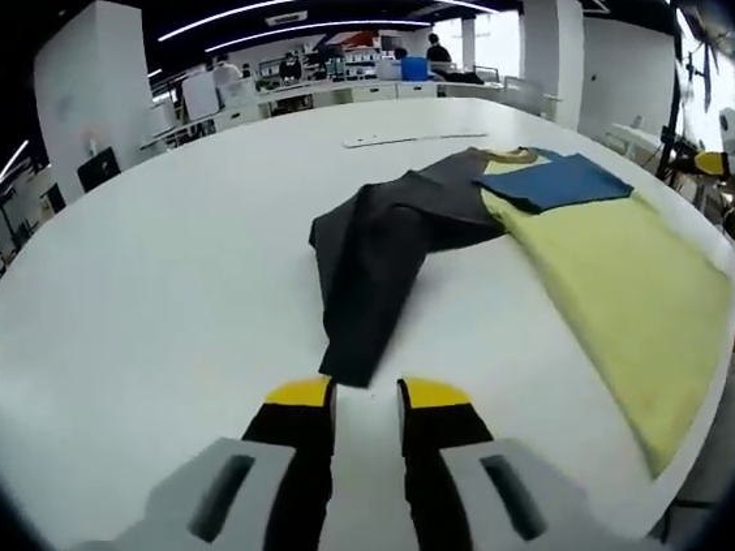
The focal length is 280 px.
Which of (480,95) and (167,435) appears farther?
(480,95)

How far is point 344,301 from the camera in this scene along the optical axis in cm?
15.7

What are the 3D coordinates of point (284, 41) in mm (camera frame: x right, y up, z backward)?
(-1738, 4929, -4032)

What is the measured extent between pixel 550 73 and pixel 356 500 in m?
4.707

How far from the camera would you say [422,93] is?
203.3 centimetres

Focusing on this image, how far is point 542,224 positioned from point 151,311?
14.40 inches

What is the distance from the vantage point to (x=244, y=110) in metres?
1.760

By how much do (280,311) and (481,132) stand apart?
52.7cm

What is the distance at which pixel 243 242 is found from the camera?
248mm

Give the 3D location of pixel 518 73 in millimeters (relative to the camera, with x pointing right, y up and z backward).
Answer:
(2691, 3516, -3323)

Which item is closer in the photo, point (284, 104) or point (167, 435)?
point (167, 435)

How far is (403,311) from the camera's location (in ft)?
0.567

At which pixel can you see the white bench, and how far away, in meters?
(168, 283), 0.213 meters

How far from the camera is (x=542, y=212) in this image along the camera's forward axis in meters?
0.237

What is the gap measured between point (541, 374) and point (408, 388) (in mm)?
86

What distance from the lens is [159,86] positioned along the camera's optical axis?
310.0cm

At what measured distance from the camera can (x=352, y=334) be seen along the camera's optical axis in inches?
5.82

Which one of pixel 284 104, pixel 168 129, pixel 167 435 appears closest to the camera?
pixel 167 435
